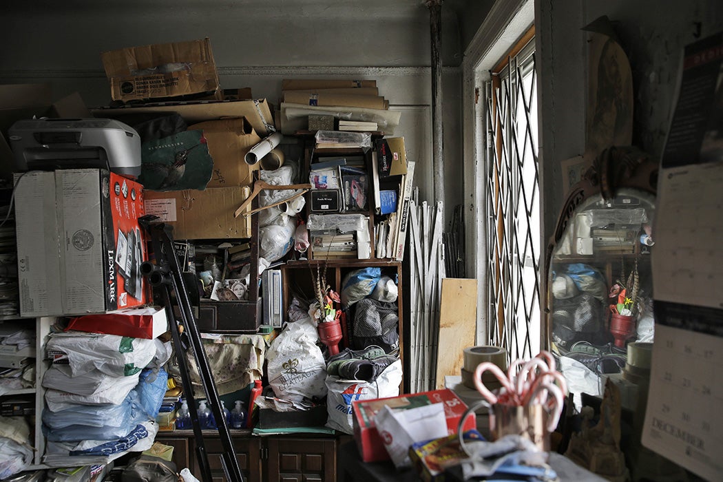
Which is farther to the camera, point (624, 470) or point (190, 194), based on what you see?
point (190, 194)

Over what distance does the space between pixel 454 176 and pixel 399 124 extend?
56 centimetres

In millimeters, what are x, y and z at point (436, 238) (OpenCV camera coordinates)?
(523, -17, 3264)

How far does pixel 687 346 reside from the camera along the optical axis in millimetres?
867

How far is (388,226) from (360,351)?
2.80 feet

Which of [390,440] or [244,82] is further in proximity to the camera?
[244,82]

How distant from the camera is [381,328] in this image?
3109 millimetres

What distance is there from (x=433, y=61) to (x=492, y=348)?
2440 millimetres

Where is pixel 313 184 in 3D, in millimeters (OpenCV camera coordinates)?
(-321, -381, 3154)

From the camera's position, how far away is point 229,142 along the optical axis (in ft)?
9.95

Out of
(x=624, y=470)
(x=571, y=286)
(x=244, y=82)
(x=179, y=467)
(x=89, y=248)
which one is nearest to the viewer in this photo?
(x=624, y=470)

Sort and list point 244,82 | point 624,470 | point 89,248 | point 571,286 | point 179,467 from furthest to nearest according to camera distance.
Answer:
point 244,82, point 179,467, point 89,248, point 571,286, point 624,470

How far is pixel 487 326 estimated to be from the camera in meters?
3.25

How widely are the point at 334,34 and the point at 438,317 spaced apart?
218 cm

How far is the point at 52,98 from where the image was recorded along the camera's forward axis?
133 inches

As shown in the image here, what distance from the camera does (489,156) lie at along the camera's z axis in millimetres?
3217

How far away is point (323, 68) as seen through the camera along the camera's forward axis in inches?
136

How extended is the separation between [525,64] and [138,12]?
275 cm

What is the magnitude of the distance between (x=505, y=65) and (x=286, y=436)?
271 centimetres

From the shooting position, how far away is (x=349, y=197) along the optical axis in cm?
316

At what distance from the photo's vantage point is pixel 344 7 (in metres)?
3.43

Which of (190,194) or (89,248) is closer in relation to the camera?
(89,248)

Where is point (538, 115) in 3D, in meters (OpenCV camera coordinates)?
(0.64, -0.45, 1.69)
